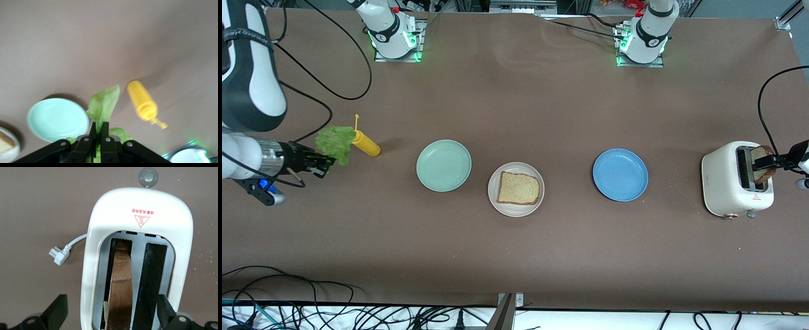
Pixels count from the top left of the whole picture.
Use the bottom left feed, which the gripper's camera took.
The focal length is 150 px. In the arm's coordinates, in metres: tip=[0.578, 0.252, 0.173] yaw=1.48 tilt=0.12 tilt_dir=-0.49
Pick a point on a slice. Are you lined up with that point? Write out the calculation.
Slice: pixel (121, 282)
Where the gripper would land: (113, 297)
Error right in the image: about 0.010 m
Error up in the image: about 0.029 m
Image right, in the arm's axes = (cos(yaw), sin(yaw)) = (cos(1.48), sin(1.48)) = (0.091, 0.996)
Image up, in the arm's axes = (-sin(yaw), cos(yaw)) = (-0.996, 0.091)
Move = error right * image right + error up * image up = 0.010 * (0.091, 0.996) + 0.029 * (-0.996, 0.091) = (-0.028, 0.013) m
New position = tip + move = (0.578, 0.252) + (-0.028, 0.013) = (0.550, 0.265) m
Distance to move = sqrt((-0.028)^2 + 0.013^2) = 0.031 m
Lined up (within 0.02 m)? 0.031 >= 0.02, so no
